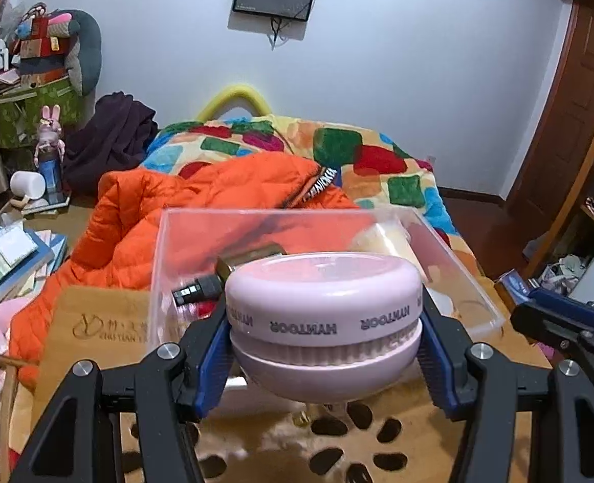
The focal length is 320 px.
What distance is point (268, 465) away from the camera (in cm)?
17.8

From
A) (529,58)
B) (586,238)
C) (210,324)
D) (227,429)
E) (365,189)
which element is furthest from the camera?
(529,58)

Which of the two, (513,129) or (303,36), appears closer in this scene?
(303,36)

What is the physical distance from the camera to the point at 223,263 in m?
0.227

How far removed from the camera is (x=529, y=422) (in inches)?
8.21

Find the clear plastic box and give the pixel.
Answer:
(276, 219)

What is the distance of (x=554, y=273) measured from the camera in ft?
4.022

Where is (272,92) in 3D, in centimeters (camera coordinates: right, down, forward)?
(-14.8, -82.5, 161.7)

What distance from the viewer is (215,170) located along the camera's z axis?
406 millimetres

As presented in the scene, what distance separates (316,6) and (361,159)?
3.557 ft

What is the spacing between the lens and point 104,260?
0.422 meters

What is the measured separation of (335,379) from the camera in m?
0.074

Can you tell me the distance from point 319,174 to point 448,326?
16.55 inches

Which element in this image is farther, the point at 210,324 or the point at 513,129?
the point at 513,129

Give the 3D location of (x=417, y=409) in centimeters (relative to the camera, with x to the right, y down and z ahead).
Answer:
(9.7, 14.6, 22.5)

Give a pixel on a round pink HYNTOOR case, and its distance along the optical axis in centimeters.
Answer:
[324, 324], 7.2 centimeters

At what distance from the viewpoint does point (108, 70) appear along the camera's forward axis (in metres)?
1.351

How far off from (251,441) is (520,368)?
0.622 feet

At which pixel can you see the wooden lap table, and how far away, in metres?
(276,457), 0.184 metres

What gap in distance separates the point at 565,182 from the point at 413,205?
1.734 m
